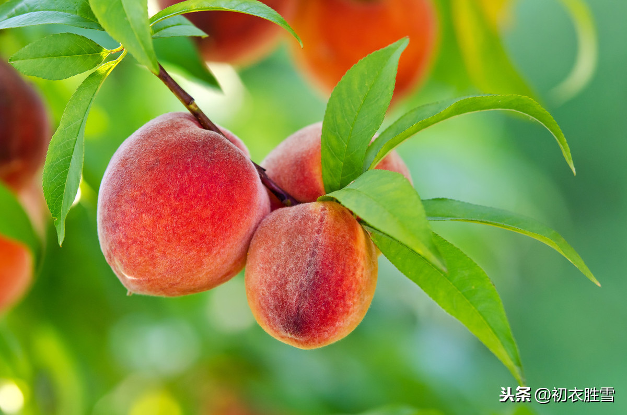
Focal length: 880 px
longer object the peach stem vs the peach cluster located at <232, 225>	peach cluster
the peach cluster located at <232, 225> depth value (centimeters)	35
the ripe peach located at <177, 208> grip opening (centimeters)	7
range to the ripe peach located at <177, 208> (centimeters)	34
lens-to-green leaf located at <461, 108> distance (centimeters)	33
